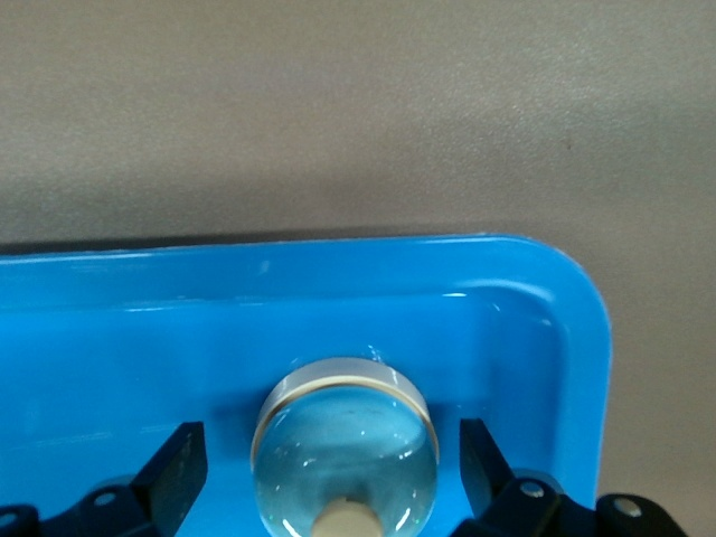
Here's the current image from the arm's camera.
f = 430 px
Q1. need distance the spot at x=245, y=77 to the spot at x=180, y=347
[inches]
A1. roughly 3.6in

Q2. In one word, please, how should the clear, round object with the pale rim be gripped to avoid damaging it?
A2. Gently

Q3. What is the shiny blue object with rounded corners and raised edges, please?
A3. A plastic tray

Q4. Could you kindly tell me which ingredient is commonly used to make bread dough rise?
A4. Yeast

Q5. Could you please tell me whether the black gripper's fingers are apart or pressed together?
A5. They are apart

